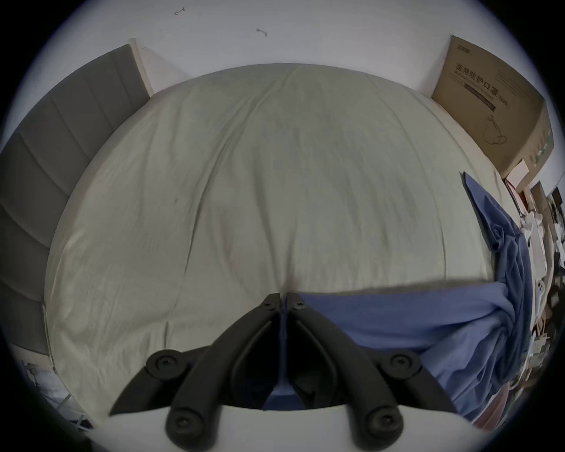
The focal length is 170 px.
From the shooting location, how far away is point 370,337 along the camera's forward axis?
0.121 meters

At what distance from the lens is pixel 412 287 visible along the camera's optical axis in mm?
109

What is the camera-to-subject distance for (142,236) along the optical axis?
0.130m

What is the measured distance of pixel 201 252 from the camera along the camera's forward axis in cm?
12.4

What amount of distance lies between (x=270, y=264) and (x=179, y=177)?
14.5 centimetres

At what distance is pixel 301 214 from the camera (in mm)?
139

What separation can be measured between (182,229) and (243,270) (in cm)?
7.0

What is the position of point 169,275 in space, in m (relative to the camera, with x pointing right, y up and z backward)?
(-0.094, -0.041, -0.114)

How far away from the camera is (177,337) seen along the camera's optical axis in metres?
0.093

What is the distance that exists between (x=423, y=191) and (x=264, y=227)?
190 mm

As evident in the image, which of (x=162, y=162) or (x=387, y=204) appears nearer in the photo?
(x=387, y=204)

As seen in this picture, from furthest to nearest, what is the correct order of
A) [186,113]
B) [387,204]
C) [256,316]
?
[186,113]
[387,204]
[256,316]

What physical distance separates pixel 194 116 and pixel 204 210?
8.86 inches

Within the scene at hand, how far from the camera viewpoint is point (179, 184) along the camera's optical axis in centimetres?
15.8

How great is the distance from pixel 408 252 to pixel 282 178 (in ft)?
0.447

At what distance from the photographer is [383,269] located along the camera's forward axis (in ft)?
0.382

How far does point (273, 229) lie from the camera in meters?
0.133

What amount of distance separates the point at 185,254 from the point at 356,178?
0.176 meters

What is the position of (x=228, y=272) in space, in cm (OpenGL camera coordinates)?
(-4.0, -3.4, -11.8)

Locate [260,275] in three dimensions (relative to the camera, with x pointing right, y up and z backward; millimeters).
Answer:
(-16, -35, -117)

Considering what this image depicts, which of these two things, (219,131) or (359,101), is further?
(359,101)

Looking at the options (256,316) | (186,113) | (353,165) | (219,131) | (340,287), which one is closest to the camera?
(256,316)

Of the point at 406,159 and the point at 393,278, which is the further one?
the point at 406,159
